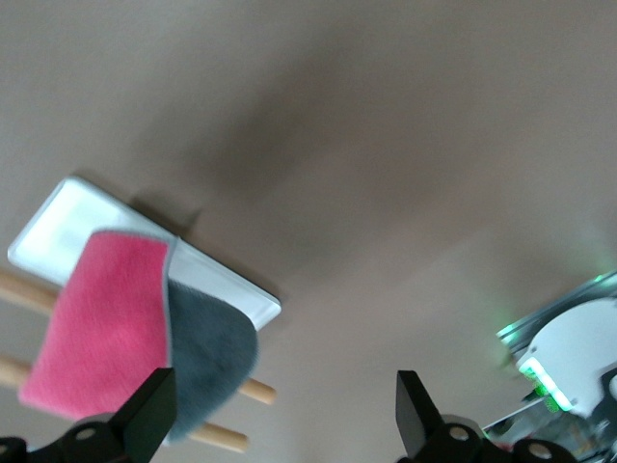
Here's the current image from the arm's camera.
What move in the plane perpendicular to the gripper's axis makes the tool tip face the white tray seen at column 48, row 248 head-on?
[A] 233 mm to the left, 35 mm down [B] 233 mm to the right, 35 mm down [C] 233 mm to the right, 35 mm up [D] 233 mm to the left, 35 mm up

D

Forward gap along the gripper's pointing direction between gripper tips and the white tray seen at column 48, row 248?
[A] 182 mm [B] 319 mm

A

Is the pink cloth seen at column 106, row 340 inside 70 mm of the manipulator's finger tips?
[A] Yes [B] No

B

